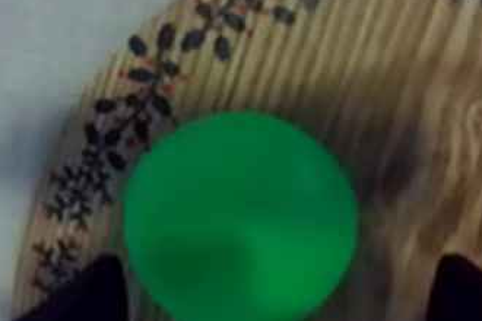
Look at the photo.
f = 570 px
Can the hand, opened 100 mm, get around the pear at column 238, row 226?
Yes.

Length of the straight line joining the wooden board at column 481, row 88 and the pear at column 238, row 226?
~113 mm.

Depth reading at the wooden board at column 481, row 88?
~202 mm.

